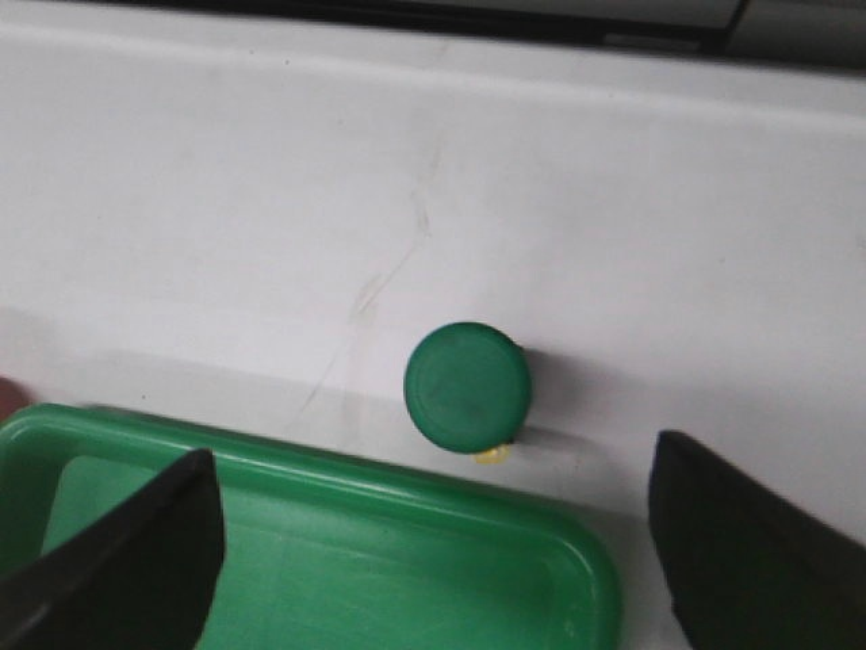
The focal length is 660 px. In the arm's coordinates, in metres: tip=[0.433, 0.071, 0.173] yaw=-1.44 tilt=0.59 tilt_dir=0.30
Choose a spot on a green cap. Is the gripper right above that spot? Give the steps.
Green cap: pixel (470, 386)
Spot straight below the gripper: (488, 472)
Offset right in the image ~ -0.001 m
Offset up in the image ~ 0.026 m
Image right, in the arm's axes = (cos(yaw), sin(yaw)) = (cos(-1.44), sin(-1.44)) = (0.130, -0.991)
Image up, in the arm's axes = (-sin(yaw), cos(yaw)) = (0.991, 0.130)
Move = offset right * image right + offset up * image up = -0.001 * (0.130, -0.991) + 0.026 * (0.991, 0.130) = (0.026, 0.004) m
Target = tip + move = (0.433, 0.071) + (0.026, 0.004) = (0.459, 0.075) m
Length of the move = sqrt(0.026**2 + 0.004**2) = 0.026 m
Lined up (within 0.02 m)? 0.026 >= 0.02, so no
